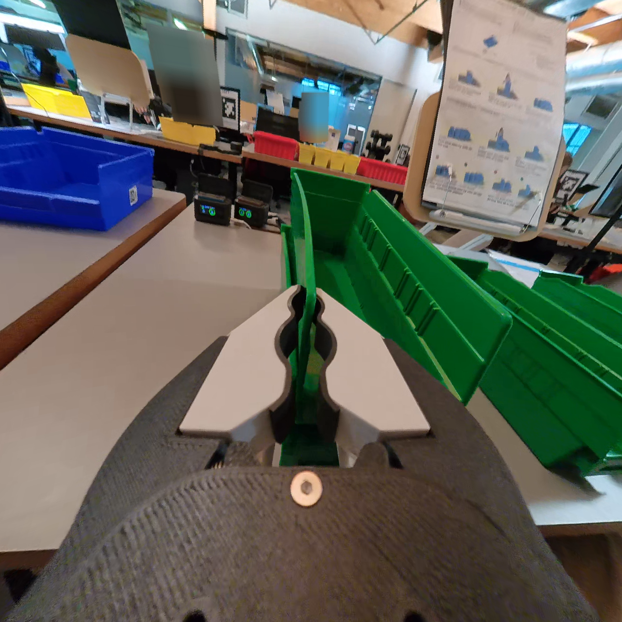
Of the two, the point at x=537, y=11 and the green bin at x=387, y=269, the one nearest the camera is the green bin at x=387, y=269.
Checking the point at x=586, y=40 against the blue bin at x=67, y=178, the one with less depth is the blue bin at x=67, y=178.
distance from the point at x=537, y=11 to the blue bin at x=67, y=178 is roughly 109.2cm
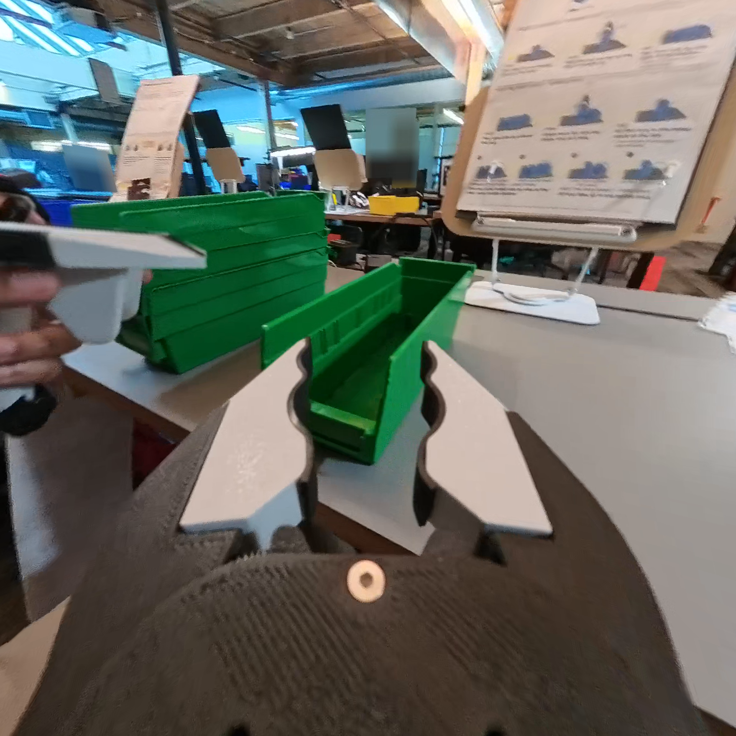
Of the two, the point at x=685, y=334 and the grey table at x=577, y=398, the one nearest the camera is the grey table at x=577, y=398.
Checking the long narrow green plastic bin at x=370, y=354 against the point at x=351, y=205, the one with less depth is the long narrow green plastic bin at x=370, y=354.
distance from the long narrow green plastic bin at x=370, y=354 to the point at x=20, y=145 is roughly 746.6cm
